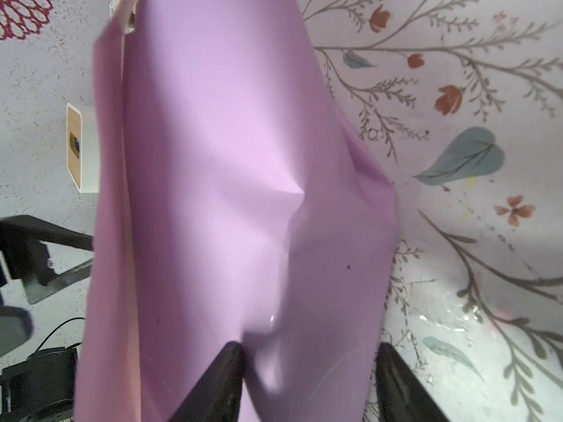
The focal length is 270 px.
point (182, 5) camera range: 8 centimeters
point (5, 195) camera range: 59 centimeters
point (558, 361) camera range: 9 centimeters
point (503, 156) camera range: 9 centimeters
